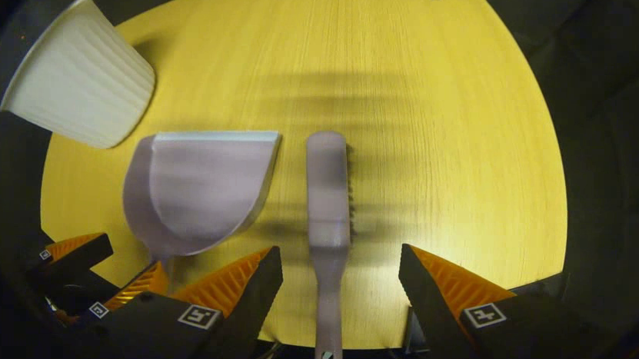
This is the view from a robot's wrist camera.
closer to camera (point (x=414, y=55) vs point (x=287, y=281)): Point (x=287, y=281)
point (x=480, y=104) vs point (x=519, y=227) farther: Point (x=480, y=104)
point (x=330, y=114) distance from lens: 275mm
point (x=291, y=145) depth (from camera): 273mm
